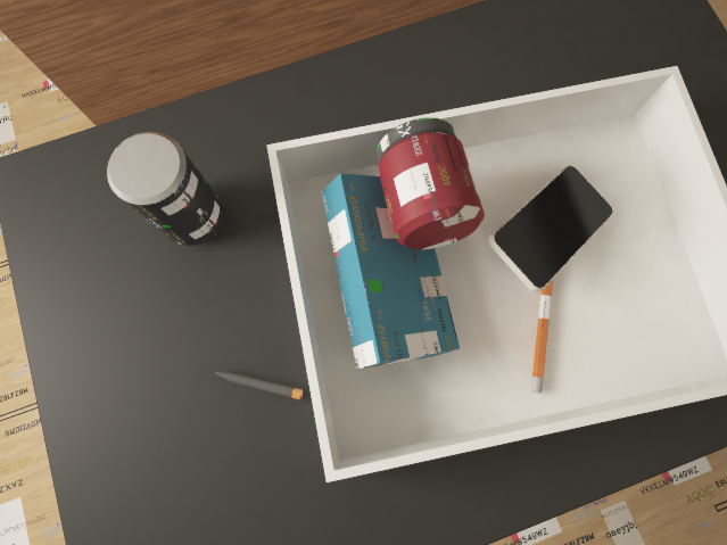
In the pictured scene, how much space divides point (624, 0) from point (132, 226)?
2.013 feet

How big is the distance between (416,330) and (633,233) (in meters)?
0.259

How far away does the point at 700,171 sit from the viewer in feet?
1.573

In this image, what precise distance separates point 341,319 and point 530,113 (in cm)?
27.7

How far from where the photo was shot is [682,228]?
1.709 ft

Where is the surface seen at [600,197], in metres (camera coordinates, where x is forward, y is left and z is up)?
(0.526, -0.243, 0.077)

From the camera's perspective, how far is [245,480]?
477 mm

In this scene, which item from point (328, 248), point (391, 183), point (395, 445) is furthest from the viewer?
point (328, 248)

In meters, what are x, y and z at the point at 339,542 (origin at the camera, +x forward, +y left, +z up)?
(0.463, 0.022, -0.244)

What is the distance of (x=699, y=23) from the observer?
1.936 ft

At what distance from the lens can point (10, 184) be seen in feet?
1.812

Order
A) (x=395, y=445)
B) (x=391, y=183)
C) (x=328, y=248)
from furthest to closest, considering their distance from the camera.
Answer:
(x=328, y=248)
(x=395, y=445)
(x=391, y=183)

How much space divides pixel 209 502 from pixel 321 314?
0.201 metres

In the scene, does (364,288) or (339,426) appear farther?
(339,426)

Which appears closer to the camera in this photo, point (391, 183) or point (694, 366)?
point (391, 183)

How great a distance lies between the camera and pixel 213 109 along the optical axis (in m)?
0.571

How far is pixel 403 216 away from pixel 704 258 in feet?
1.017

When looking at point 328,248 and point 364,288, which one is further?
point 328,248

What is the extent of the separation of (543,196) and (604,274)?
0.337 feet

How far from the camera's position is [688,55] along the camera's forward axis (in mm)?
580

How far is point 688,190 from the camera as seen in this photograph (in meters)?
0.500

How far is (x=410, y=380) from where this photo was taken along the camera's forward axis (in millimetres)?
494

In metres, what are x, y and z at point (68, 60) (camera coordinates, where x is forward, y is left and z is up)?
(0.816, 0.469, 0.337)
